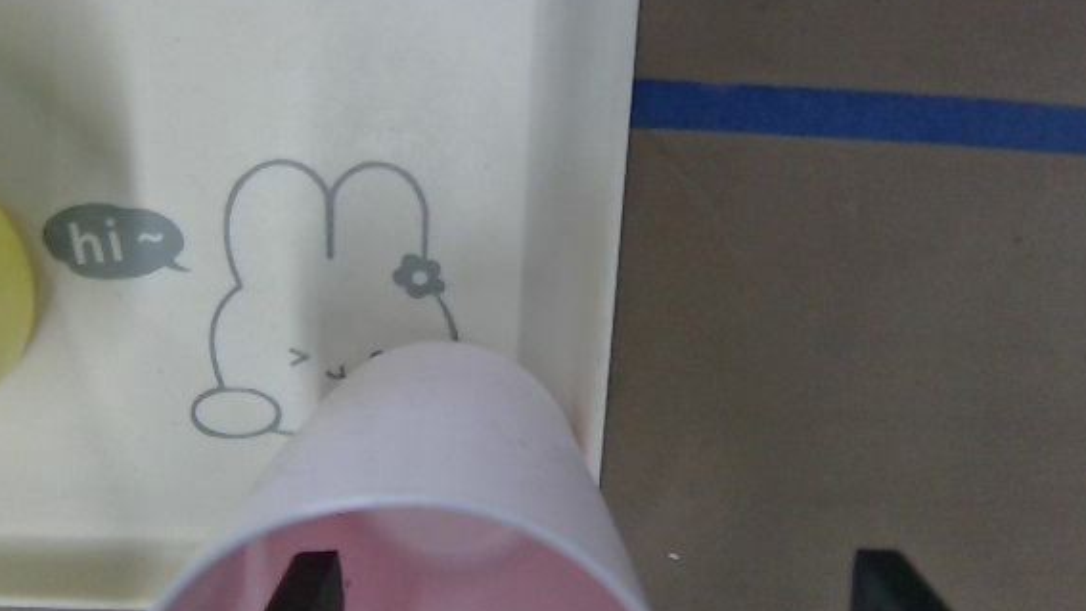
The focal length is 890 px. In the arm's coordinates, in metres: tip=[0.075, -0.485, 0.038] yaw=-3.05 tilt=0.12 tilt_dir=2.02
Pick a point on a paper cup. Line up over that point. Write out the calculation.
Paper cup: pixel (437, 470)
Where the gripper would land: (606, 573)
Offset right in the image: about -0.026 m
Offset up in the image: about 0.035 m
Image right, in the arm's axes = (cos(yaw), sin(yaw)) = (cos(-3.05), sin(-3.05)) = (-0.996, -0.091)
Image up, in the arm's axes = (-sin(yaw), cos(yaw)) = (0.091, -0.996)
Move = offset right * image right + offset up * image up = -0.026 * (-0.996, -0.091) + 0.035 * (0.091, -0.996) = (0.029, -0.032) m
New position = tip + move = (0.075, -0.485) + (0.029, -0.032) = (0.104, -0.517) m
Distance to move = sqrt(0.029^2 + (-0.032)^2) = 0.043 m
Lined up before moving (within 0.02 m)? 0.043 >= 0.02, so no
